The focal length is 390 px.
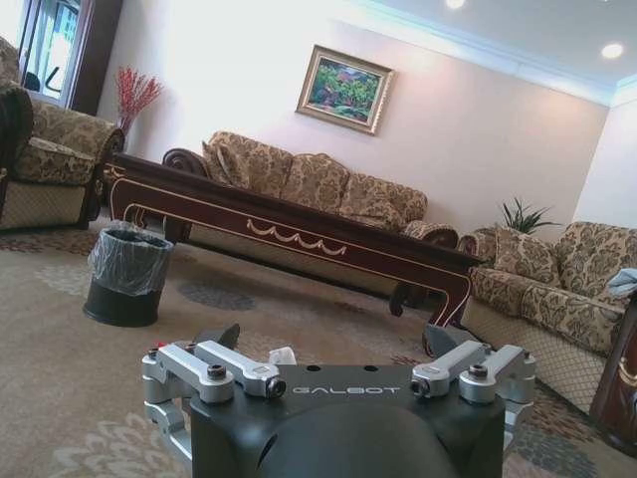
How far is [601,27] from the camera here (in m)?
3.030

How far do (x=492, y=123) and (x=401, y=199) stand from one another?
1.252 meters

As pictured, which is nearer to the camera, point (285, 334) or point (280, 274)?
point (285, 334)

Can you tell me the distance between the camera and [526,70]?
146.32 inches

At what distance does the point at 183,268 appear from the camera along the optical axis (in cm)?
212.4

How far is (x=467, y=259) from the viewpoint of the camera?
1740 millimetres

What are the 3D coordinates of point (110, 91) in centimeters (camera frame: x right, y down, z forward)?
(-188.6, -139.9, 359.3)

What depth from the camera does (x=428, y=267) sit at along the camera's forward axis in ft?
5.763

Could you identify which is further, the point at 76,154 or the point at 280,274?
the point at 280,274

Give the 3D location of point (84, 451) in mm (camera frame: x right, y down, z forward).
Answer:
(-388, 354, 651)

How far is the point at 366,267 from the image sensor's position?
5.726ft

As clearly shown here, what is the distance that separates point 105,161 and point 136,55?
72.49 inches

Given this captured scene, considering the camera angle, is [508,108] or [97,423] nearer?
[97,423]

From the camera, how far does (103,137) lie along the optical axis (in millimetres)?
2235

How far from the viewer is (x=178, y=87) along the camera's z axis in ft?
11.863

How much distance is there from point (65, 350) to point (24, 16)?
11.378 feet

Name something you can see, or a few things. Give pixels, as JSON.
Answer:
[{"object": "trash", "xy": [282, 354]}]

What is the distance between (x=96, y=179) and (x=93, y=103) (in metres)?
1.673
